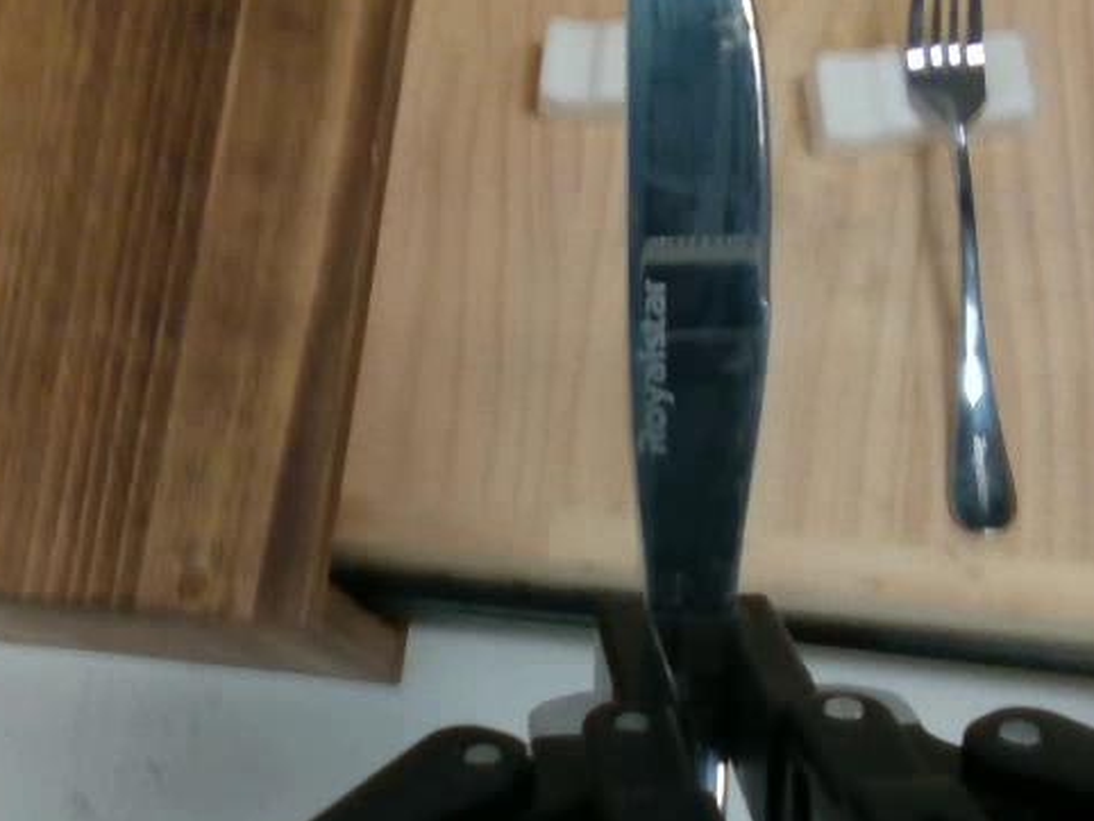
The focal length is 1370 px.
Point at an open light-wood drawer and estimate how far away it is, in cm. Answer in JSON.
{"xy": [480, 429], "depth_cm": 49.1}
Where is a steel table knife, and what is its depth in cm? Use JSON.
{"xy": [693, 339], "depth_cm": 17.4}
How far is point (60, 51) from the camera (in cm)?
42.1
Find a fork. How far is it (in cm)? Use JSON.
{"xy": [968, 248], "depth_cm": 48.0}
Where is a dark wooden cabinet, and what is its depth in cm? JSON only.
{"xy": [44, 293], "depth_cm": 40.2}
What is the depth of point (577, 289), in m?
0.498
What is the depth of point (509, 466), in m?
0.487
